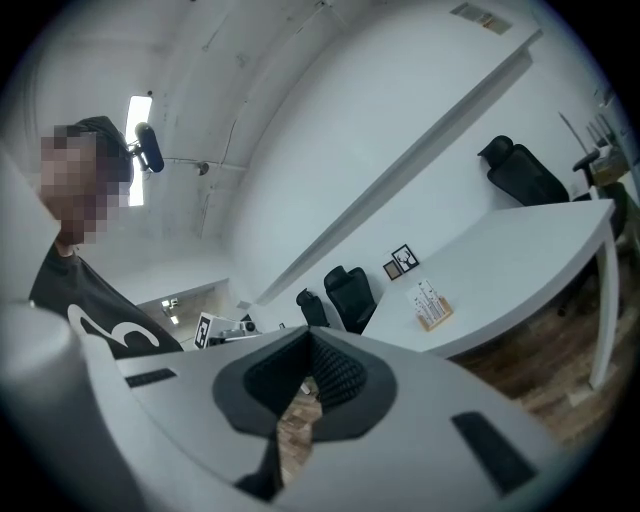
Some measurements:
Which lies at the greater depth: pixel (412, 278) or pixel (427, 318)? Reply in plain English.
Comparing pixel (412, 278) with pixel (427, 318), the object at greater depth is pixel (412, 278).
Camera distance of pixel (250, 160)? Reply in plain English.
Pixel (250, 160) appears at a camera distance of 1.9 metres.
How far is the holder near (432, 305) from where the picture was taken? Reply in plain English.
The distance between the lens and the holder near (432, 305) is 0.4 metres.
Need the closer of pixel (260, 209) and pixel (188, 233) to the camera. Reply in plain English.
Between pixel (260, 209) and pixel (188, 233), the one more in the foreground is pixel (260, 209).
